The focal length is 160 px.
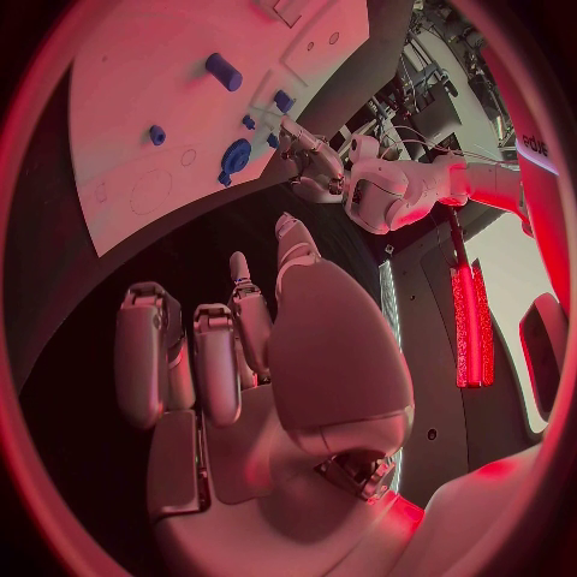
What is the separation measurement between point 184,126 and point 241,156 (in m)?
0.122

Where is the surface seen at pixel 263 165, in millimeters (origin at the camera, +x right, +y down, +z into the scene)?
(-51, -250, 368)

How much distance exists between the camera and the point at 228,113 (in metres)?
0.159

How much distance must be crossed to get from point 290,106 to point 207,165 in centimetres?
15.3

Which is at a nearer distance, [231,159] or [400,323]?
[231,159]

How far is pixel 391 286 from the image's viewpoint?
2.057 m

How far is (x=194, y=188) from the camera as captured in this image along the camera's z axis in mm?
227

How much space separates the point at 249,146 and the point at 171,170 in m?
0.139

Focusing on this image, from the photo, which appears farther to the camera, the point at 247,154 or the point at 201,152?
the point at 247,154

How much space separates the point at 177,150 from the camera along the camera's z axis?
5.69 inches

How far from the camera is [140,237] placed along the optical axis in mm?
194

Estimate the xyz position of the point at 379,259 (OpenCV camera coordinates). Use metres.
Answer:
(1.659, -0.402, 2.531)

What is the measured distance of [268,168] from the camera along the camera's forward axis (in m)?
0.415

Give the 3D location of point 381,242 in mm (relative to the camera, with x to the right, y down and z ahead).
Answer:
(1651, -618, 2418)

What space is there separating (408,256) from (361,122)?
174.5 centimetres

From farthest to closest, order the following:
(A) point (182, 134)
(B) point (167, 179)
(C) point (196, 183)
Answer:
(C) point (196, 183), (B) point (167, 179), (A) point (182, 134)

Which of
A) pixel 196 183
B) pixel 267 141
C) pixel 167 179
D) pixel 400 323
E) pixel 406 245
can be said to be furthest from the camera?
pixel 406 245

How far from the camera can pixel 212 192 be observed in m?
0.284

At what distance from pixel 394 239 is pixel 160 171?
117.69 inches

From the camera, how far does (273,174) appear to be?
47.9cm

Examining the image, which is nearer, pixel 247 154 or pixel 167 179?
pixel 167 179

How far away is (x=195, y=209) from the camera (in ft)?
0.945
